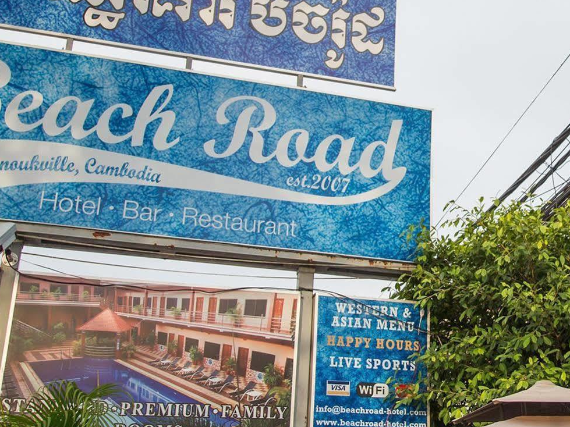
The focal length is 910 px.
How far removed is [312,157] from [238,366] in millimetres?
2455

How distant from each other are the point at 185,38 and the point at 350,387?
167 inches

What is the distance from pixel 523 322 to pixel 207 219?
131 inches

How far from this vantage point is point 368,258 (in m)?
10.0

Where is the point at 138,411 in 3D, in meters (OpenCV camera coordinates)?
(-1.44, 1.94, 8.85)

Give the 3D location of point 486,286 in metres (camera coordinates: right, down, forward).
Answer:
(2.04, 0.74, 9.51)

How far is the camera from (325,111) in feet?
34.1

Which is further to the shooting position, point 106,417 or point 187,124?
point 187,124

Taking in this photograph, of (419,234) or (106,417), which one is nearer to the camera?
(106,417)

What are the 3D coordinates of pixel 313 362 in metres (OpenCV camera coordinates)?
(0.29, 1.56, 9.61)

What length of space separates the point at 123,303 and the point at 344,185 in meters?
2.80

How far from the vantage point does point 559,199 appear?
1129 centimetres

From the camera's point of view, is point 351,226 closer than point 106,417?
No

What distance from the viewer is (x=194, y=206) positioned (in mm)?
9516

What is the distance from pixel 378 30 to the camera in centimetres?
1110

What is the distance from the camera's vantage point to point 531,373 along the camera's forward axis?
8.87 metres

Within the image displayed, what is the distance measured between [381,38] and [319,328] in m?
3.66

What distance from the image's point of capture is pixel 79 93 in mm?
9490

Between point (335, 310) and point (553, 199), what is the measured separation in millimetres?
3236

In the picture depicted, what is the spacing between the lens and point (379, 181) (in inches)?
408

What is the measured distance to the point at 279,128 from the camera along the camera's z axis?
10.1 m
